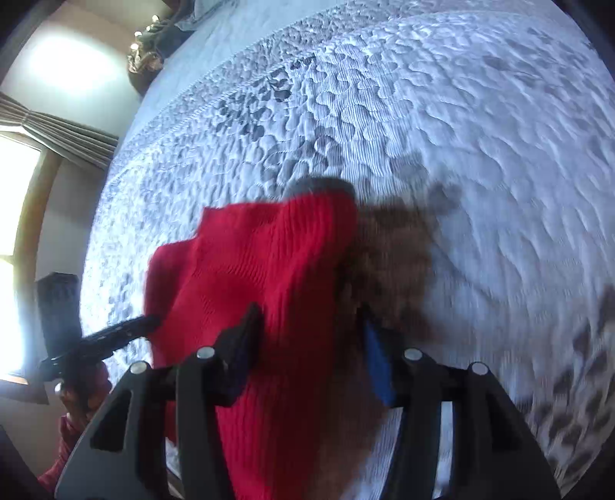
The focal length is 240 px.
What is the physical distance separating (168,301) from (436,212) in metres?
0.243

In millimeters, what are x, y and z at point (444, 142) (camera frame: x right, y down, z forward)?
(85, -70, 119)

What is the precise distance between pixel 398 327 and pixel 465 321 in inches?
1.43

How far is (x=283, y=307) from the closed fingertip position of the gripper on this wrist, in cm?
3.2

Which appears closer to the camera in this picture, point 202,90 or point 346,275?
point 346,275

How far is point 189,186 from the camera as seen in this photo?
0.973ft

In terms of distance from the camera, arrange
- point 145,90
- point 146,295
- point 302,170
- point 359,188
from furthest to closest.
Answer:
point 145,90
point 146,295
point 302,170
point 359,188

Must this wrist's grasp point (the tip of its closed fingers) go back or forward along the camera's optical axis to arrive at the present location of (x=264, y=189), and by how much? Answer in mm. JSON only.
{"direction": "forward", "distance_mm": 79}

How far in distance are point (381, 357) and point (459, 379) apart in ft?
0.106

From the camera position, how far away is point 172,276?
0.694 feet

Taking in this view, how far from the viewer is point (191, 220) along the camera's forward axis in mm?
268

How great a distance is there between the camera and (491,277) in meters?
0.092

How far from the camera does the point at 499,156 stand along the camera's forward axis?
97mm

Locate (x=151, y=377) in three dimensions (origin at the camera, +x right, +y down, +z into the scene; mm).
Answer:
(-56, 44, 61)

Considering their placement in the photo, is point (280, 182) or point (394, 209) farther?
point (280, 182)

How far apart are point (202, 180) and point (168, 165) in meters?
0.153

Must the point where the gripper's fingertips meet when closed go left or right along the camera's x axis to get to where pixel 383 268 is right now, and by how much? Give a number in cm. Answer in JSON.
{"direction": "right", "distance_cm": 4.1}

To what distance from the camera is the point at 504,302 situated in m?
0.085

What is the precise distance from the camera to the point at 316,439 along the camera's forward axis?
10.0 centimetres

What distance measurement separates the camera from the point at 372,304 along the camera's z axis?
0.127 meters

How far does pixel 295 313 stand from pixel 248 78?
368 mm

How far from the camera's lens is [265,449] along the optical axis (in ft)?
0.270

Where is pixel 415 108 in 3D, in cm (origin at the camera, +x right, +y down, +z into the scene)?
(7.7, -10.4, 13.5)

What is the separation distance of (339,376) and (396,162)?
0.138 metres

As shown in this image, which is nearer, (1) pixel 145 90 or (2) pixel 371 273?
(2) pixel 371 273

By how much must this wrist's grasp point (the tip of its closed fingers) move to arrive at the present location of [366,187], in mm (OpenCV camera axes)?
(36, -79, 19)

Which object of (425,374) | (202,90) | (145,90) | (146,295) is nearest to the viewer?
(425,374)
